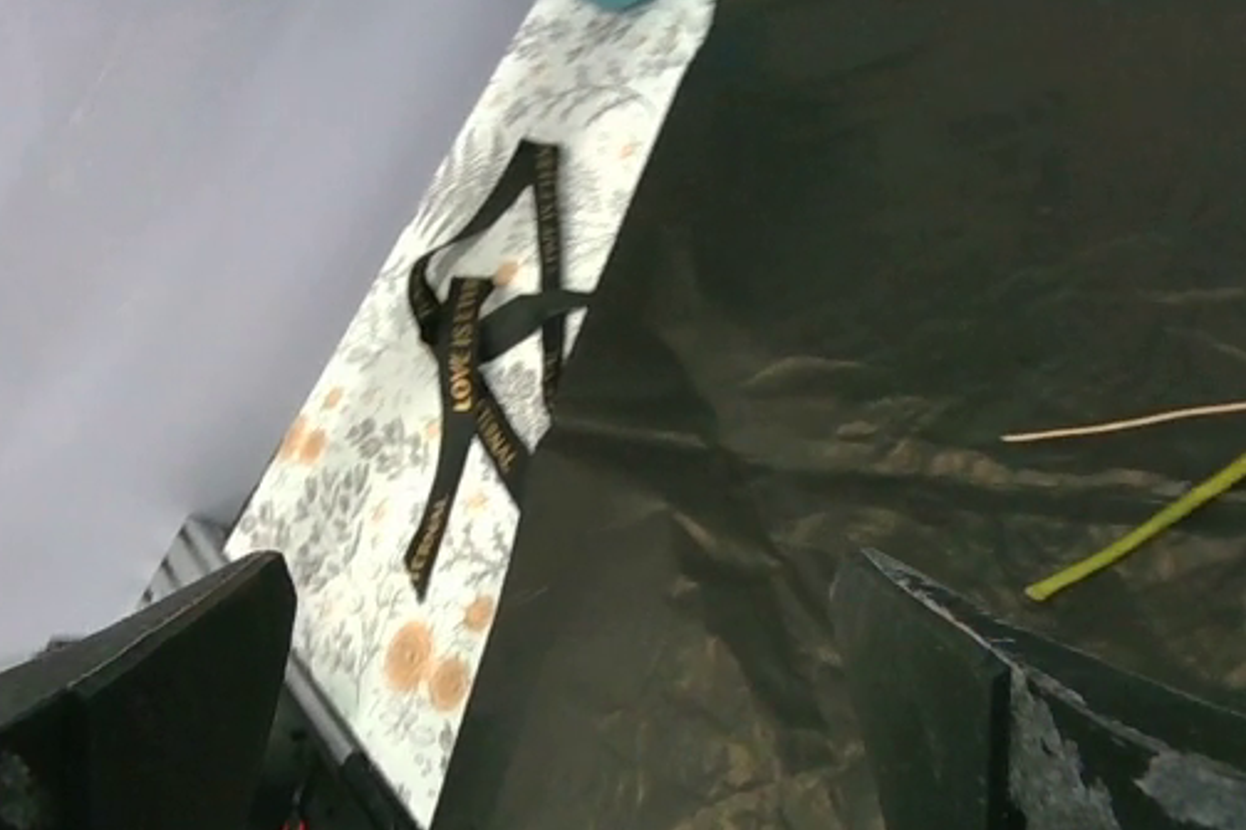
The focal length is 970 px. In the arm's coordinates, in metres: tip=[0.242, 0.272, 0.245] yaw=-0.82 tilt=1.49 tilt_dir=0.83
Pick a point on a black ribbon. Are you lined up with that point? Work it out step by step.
Black ribbon: at (466, 338)
Going straight down, the gripper lands at: (1074, 824)
Error right in the picture ≈ -0.248 m
Error up in the picture ≈ 0.307 m
Picture right, in the arm's axes = (cos(yaw), sin(yaw)) = (cos(-0.82), sin(-0.82)) = (0.682, -0.731)
Picture up, in the arm's axes = (-sin(yaw), cos(yaw)) = (0.731, 0.682)
Move = error right · picture right + error up · picture up = -0.248 · (0.682, -0.731) + 0.307 · (0.731, 0.682) = (0.055, 0.391) m
New position = tip + move = (0.242, 0.272) + (0.055, 0.391) = (0.297, 0.663) m
Distance to move = √(0.055² + 0.391²) = 0.395 m
Lined up (within 0.02 m)? 0.395 ≥ 0.02, so no
